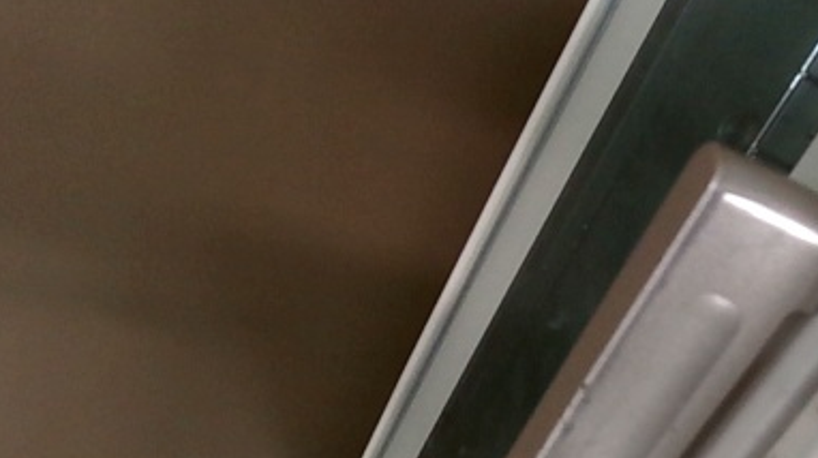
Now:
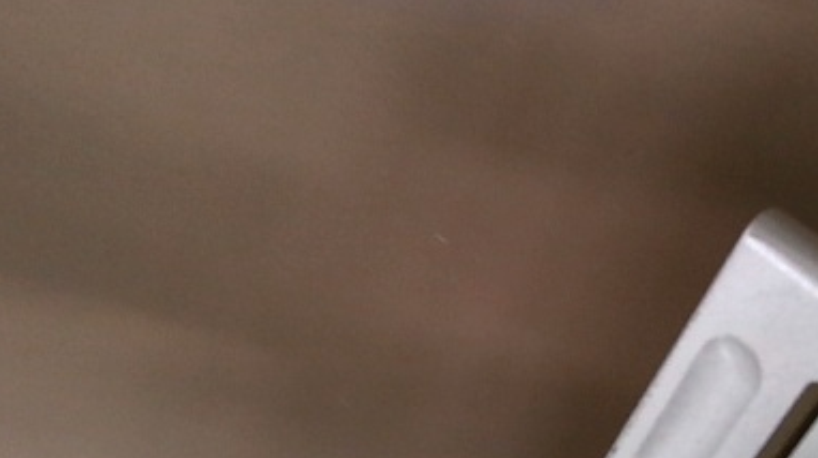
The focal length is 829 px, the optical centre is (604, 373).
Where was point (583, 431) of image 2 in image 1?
[241, 225]
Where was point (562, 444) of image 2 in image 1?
[220, 240]
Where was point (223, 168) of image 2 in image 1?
out of view
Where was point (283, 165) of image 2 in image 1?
out of view
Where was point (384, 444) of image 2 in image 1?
[9, 241]
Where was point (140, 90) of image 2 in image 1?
out of view
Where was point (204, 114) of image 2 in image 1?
out of view
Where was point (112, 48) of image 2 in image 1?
out of view
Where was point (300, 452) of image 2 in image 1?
out of view
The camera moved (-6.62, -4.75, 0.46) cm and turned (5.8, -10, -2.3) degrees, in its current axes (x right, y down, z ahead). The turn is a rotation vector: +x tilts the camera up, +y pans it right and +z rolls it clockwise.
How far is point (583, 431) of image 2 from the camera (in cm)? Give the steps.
Same point in image 1: (241, 225)
Lens distortion: small
Corrected for the turn = (241, 225) rotated by (-5.8, 10, 2.3) degrees = (410, 306)
Shift in x = 410 - 583 = -173 px
Pixels from centre = 410 - 604 = -194 px
Depth = (focal length * move right - pixels from centre * move ahead) / shift = (829 * (-6.62) - (-194) * 0.46) / (-173) = (-5487.98 - (-89.24)) / (-173) = -5398.74 / (-173) = 31.2 cm
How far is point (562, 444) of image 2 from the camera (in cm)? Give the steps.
Same point in image 1: (220, 240)
Lens distortion: small
Corrected for the turn = (220, 240) rotated by (-5.8, 10, 2.3) degrees = (391, 319)
Shift in x = 391 - 562 = -171 px
Pixels from centre = 391 - 604 = -213 px
Depth = (focal length * move right - pixels from centre * move ahead) / shift = (829 * (-6.62) - (-213) * 0.46) / (-171) = (-5487.98 - (-97.98)) / (-171) = -5390 / (-171) = 31.5 cm
